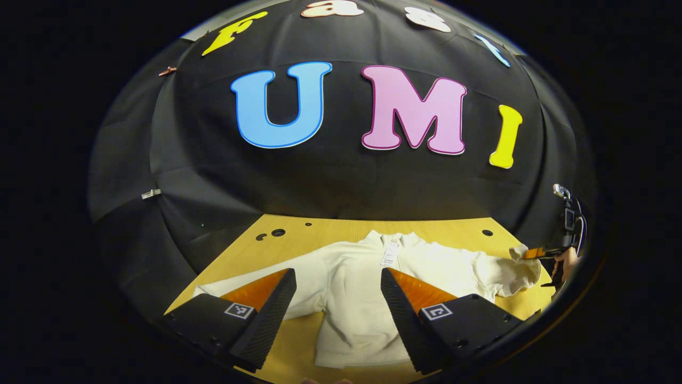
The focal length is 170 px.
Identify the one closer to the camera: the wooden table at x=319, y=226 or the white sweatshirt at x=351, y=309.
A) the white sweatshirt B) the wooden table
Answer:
A) the white sweatshirt
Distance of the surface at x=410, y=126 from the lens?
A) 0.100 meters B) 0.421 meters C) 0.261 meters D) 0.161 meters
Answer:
B) 0.421 meters
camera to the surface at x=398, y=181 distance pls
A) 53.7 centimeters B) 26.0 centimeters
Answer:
A) 53.7 centimeters
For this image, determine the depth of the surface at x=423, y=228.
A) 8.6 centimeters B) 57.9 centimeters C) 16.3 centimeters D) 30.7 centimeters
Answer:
B) 57.9 centimeters
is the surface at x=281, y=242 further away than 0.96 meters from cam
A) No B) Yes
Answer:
A) No
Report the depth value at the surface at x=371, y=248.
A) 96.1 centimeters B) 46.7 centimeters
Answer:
B) 46.7 centimeters
